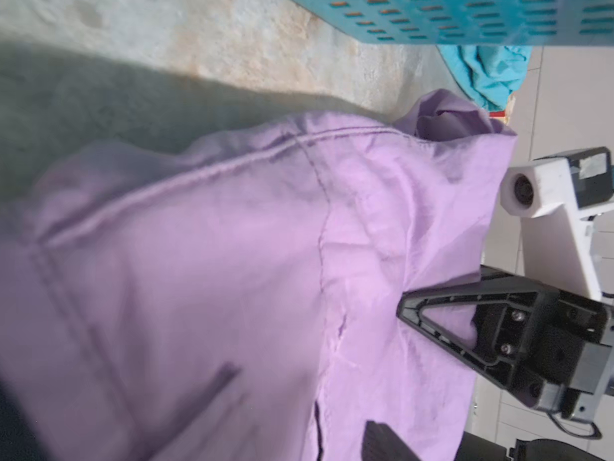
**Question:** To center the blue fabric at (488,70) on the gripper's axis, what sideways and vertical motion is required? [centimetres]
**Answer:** 20.8 centimetres right; 7.4 centimetres up

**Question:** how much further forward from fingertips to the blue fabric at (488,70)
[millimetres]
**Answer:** 278 millimetres

